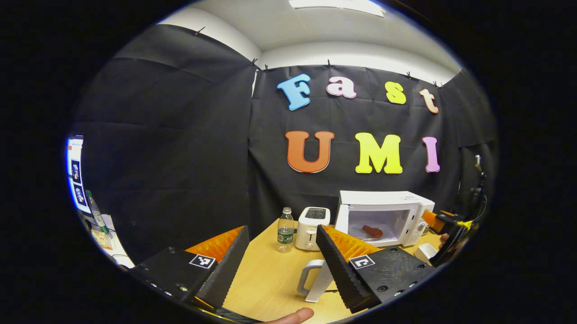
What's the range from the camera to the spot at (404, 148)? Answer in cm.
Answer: about 71.0 cm
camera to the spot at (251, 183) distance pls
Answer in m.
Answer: about 0.922 m
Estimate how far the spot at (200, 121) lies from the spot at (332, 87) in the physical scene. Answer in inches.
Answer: about 35.4 in
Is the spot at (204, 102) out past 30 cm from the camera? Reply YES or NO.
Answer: YES
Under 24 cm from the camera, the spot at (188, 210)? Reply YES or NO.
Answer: NO
